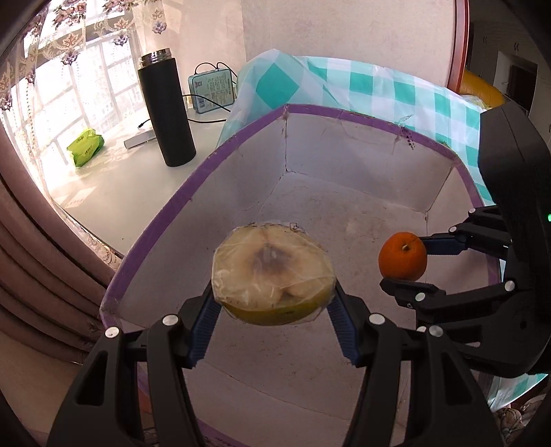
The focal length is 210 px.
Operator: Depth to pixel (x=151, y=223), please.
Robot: 13.2 cm
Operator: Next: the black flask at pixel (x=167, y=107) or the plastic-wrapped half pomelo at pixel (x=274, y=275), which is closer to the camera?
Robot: The plastic-wrapped half pomelo
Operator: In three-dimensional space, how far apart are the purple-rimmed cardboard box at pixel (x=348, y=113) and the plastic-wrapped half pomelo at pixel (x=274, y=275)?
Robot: 24.1 cm
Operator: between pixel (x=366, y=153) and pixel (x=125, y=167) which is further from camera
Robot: Pixel (x=125, y=167)
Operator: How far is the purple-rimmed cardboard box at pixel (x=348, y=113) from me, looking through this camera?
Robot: 23.7 cm
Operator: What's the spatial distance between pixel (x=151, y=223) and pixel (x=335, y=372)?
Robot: 20.6 cm
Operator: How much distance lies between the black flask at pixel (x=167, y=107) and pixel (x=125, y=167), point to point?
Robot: 20.4 cm
